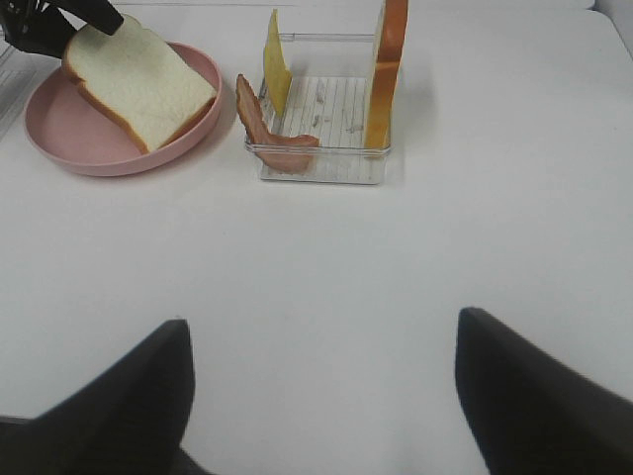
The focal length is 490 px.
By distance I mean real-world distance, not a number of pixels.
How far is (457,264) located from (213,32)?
0.45 m

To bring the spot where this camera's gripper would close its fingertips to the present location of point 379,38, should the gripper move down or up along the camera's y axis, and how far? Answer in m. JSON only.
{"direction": "up", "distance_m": 0.186}

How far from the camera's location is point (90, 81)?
1.624ft

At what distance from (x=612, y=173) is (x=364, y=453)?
1.132 ft

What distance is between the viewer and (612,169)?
1.540 ft

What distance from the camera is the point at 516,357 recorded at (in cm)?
9.2

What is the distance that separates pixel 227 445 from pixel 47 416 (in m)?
0.28

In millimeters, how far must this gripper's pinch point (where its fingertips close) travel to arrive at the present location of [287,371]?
252

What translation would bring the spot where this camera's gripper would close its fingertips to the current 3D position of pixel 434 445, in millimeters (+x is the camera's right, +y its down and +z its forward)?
(76, 115, 202)

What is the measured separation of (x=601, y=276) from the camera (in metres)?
0.40

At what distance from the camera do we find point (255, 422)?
33.8 centimetres

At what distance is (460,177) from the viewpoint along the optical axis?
47.2 centimetres

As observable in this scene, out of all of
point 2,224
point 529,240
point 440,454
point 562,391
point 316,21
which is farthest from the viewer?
point 316,21

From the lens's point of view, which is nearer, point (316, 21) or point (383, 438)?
point (383, 438)

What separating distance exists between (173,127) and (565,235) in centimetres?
38.5

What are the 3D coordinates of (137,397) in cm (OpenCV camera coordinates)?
(-3.1, 3.1, 8.7)

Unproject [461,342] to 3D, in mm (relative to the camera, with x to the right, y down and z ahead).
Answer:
(34, 29, 116)

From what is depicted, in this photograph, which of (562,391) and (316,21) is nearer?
(562,391)

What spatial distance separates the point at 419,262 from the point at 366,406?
0.13 m

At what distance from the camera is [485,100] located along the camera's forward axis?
0.54m

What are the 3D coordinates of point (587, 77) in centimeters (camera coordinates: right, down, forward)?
(30.4, -15.8, 56.0)

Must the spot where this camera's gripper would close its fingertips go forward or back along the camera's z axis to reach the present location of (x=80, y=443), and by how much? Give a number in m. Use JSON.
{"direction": "back", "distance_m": 0.051}

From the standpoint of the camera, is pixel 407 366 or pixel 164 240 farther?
pixel 164 240

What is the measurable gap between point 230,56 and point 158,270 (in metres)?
0.32

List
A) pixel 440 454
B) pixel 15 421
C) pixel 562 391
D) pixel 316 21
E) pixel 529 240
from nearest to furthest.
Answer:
pixel 562 391, pixel 440 454, pixel 15 421, pixel 529 240, pixel 316 21

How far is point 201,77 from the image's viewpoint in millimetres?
545

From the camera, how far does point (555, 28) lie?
2.050 ft
